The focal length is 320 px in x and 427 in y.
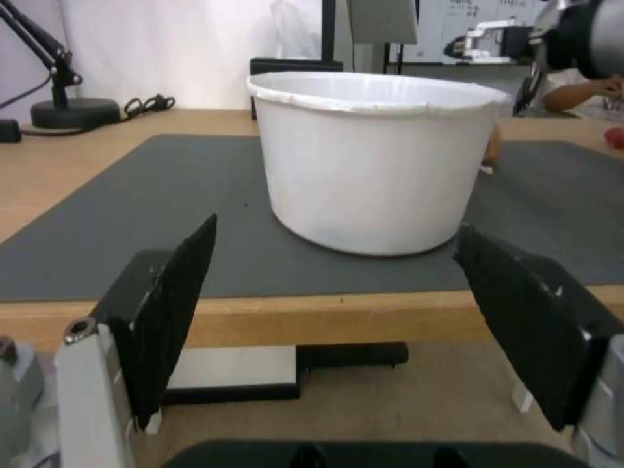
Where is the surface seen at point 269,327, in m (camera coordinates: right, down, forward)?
(-0.029, 0.048, 0.218)

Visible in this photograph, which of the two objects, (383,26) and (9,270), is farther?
(383,26)

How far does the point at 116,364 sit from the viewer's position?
0.077m

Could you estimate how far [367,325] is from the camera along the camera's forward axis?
22.2cm

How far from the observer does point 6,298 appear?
0.683 feet

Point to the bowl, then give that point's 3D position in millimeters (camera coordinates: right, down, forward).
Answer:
(374,160), at (46, -41, 230)

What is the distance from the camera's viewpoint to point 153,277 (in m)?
0.091

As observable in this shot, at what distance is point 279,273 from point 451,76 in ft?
10.364

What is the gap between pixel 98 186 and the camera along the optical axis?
1.194 feet

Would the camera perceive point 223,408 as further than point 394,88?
Yes

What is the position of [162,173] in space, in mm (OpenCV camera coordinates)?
(-194, -60, 408)

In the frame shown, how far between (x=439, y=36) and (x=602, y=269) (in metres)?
2.859

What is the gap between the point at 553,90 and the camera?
1769 millimetres

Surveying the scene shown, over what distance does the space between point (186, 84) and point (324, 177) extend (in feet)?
2.257

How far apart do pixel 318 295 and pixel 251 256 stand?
2.70 inches

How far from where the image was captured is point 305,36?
718 mm

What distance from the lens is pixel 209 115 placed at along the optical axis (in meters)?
0.735

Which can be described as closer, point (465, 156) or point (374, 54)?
point (465, 156)
